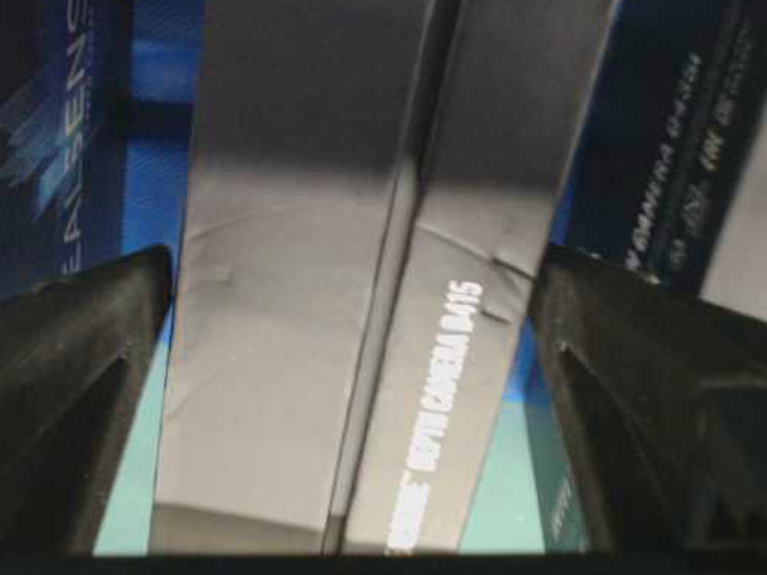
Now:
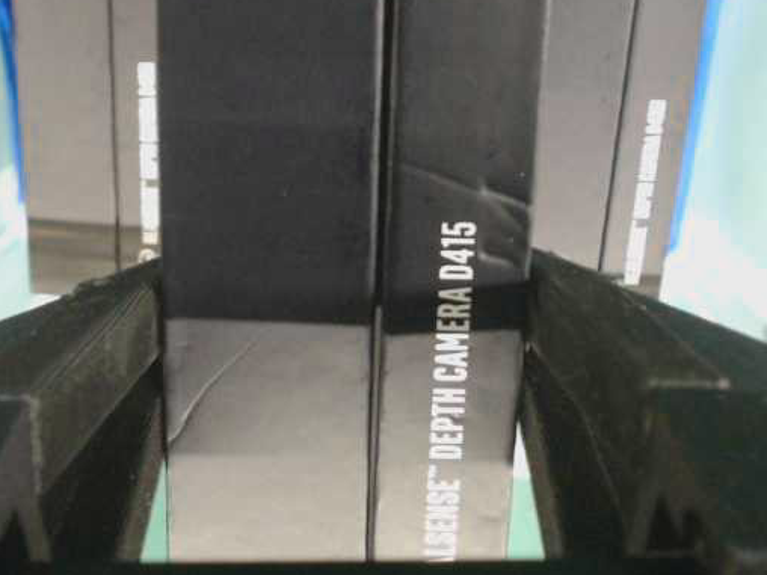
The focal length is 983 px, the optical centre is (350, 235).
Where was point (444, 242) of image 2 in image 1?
moved
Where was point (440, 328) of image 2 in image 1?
moved
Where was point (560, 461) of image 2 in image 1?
on the gripper
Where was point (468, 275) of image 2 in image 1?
moved
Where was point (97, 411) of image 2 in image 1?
on the gripper
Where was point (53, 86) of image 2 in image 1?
out of view
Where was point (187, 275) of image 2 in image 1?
moved
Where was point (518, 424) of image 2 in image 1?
moved
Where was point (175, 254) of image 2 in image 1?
moved
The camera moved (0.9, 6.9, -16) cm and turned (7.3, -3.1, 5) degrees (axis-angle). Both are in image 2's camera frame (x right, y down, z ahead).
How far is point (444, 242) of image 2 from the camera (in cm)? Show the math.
Match in image 1: it moved, so can't triangulate
Depth by eye: about 12.6 cm
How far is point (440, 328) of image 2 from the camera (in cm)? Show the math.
Match in image 1: it moved, so can't triangulate
Depth by eye: about 13.1 cm
